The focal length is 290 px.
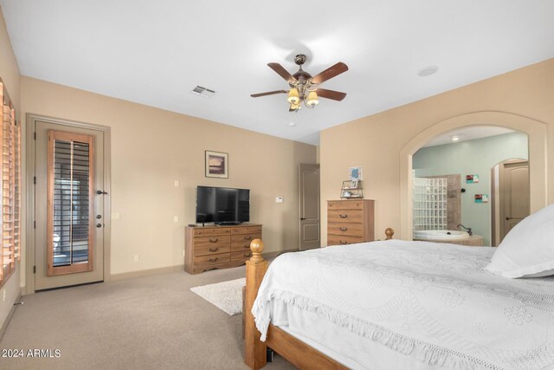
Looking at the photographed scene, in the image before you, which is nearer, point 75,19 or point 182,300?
point 75,19

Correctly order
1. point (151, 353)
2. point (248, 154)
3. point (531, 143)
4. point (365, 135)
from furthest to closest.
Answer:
point (248, 154)
point (365, 135)
point (531, 143)
point (151, 353)

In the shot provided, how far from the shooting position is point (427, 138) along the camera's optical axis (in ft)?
14.1

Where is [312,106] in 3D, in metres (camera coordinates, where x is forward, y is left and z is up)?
(3.27, -0.41, 0.90)

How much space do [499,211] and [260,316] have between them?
22.4 ft

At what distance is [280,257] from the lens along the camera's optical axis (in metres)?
1.98

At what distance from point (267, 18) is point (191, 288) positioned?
342cm

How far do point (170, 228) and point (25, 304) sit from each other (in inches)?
82.3

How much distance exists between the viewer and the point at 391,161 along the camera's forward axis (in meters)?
4.80

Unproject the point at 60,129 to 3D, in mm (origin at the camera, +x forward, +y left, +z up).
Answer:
(4027, 3062, 782)

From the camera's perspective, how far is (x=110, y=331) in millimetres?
2637

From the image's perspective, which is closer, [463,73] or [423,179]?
[463,73]

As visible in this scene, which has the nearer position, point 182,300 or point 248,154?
point 182,300

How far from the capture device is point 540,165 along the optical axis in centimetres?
329

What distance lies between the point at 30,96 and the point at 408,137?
17.9 feet

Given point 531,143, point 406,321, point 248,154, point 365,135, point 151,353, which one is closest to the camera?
point 406,321

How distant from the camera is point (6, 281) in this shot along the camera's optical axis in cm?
268

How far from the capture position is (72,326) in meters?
2.75

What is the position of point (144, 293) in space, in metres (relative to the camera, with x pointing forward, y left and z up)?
(3.77, 1.75, -1.43)

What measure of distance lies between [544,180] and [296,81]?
3.05 m

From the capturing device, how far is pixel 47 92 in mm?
3936

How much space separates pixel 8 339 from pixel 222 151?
4068mm

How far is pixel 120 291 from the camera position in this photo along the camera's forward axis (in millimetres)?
3836
